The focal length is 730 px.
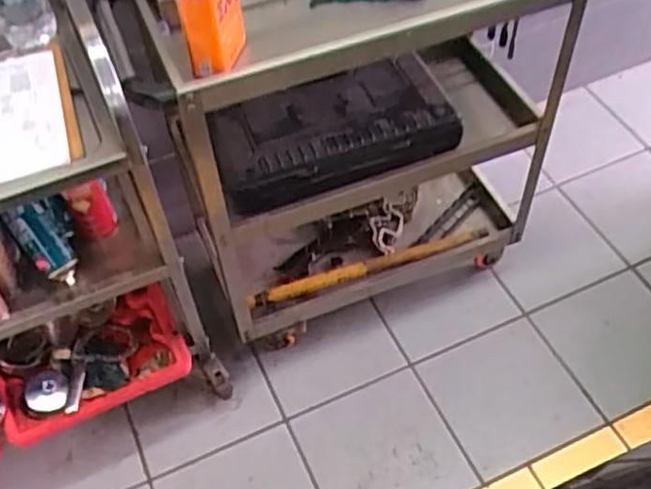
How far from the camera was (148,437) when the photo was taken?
1579mm

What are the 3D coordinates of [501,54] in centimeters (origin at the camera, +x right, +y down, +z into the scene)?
(41.0, -44.3, 169.3)

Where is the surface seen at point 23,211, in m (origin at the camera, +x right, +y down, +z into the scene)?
(-0.506, -0.055, 1.214)

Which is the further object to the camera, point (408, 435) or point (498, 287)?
point (498, 287)

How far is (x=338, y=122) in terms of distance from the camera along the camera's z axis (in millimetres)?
1402

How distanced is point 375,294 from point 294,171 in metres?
0.46

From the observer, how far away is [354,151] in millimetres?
1365

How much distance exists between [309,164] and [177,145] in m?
0.38

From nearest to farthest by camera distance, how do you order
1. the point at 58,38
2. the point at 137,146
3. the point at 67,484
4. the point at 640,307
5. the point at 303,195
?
1. the point at 137,146
2. the point at 58,38
3. the point at 303,195
4. the point at 67,484
5. the point at 640,307

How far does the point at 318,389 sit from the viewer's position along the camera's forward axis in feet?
5.29

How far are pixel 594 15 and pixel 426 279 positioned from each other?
2.902 feet

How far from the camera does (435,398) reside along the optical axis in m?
1.59

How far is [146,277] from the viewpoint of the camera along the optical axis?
4.215 ft

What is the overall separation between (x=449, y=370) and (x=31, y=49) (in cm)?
106.8

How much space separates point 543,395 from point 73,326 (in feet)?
3.30

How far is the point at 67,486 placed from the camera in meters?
1.52

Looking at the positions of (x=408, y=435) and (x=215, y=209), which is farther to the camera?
(x=408, y=435)

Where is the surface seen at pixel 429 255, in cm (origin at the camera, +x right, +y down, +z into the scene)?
(23.8, 2.6, 166.9)

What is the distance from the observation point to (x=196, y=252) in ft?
6.20

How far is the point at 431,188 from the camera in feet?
5.81

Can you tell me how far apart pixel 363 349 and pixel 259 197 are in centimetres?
49.6

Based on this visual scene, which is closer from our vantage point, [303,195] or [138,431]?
[303,195]

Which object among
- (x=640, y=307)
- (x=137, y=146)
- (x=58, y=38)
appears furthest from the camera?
(x=640, y=307)
